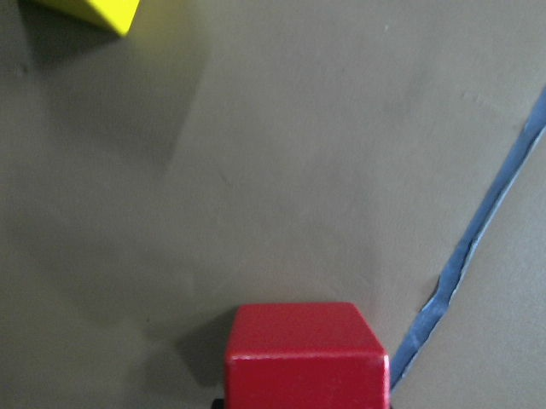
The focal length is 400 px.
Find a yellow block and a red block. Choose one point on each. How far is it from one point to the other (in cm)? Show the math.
Yellow block: at (113, 14), depth ~ 13.8 cm
Red block: at (296, 355), depth ~ 11.9 cm
Gap in the image plane ~ 12.8 cm
Depth gap = 13.8 - 11.9 = 1.9 cm
Total distance = sqrt(gap in the image plane**2 + depth gap**2) = sqrt(12.8**2 + 1.9**2) = 12.9 cm
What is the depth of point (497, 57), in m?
0.161
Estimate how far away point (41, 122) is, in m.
0.161
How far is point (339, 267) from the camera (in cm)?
16.6
